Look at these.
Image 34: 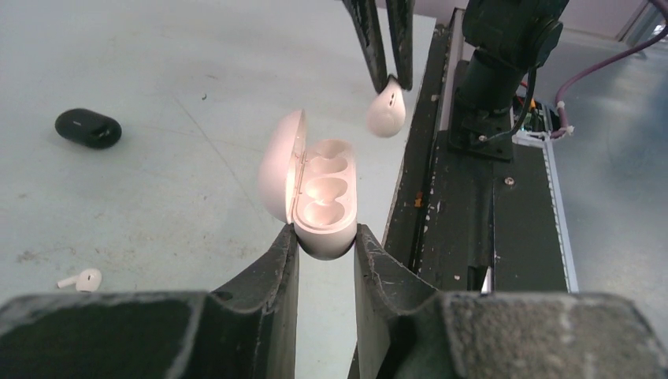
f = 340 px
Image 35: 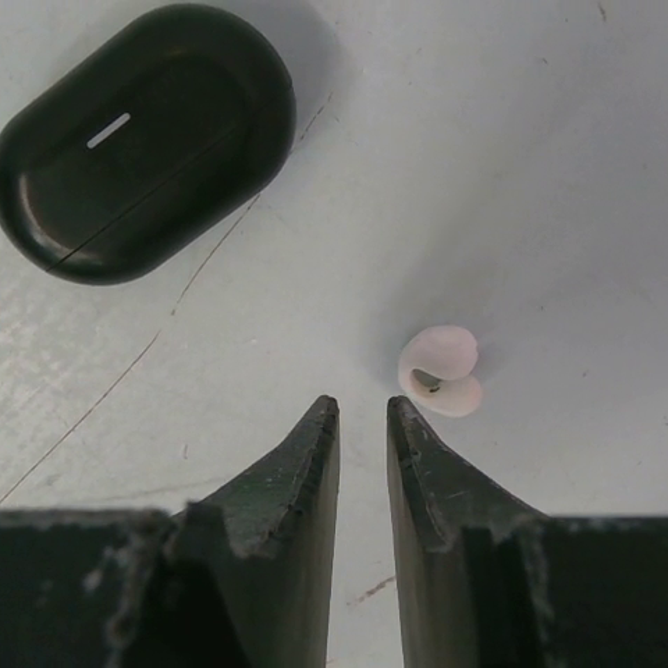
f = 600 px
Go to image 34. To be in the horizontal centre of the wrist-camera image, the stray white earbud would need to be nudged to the right.
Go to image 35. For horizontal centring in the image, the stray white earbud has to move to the left.
